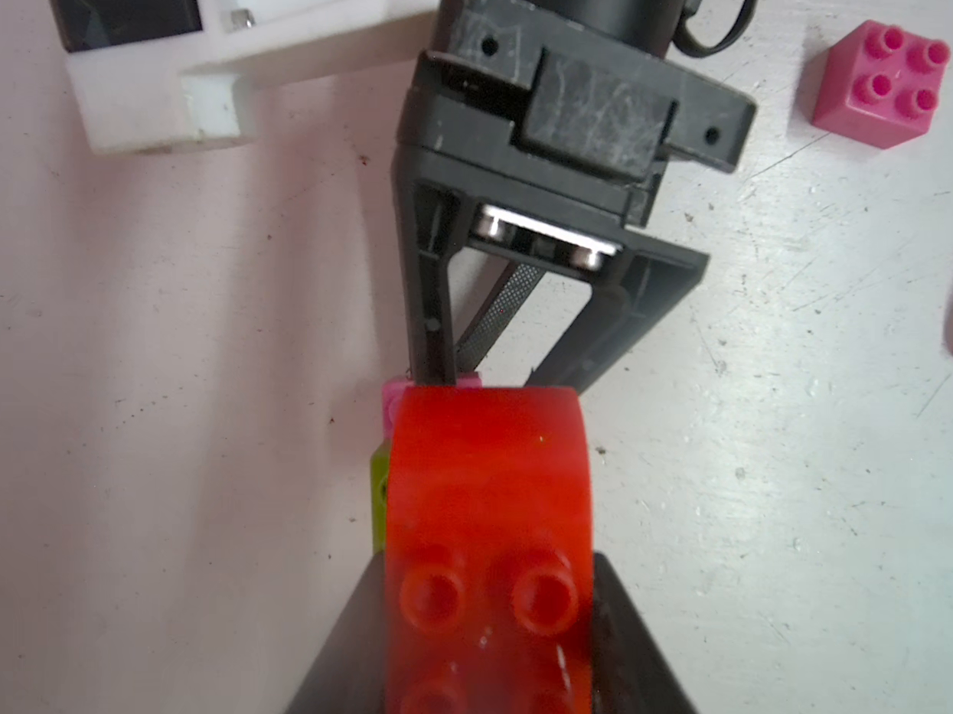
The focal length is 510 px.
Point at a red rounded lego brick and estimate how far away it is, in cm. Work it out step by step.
Position in the image: (488, 500)
Opposite edges: (383, 566), (594, 567)
Size in pixels = √((594 - 383)² + (567 - 566)²) = 211 px
Physical size ≈ 3.0 cm
Distance from the camera = focal length · physical size / size in pixels = 510 · 3.0 / 211 = 7.3 cm
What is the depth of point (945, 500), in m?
0.20
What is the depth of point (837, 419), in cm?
19.6
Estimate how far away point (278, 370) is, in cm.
19.7
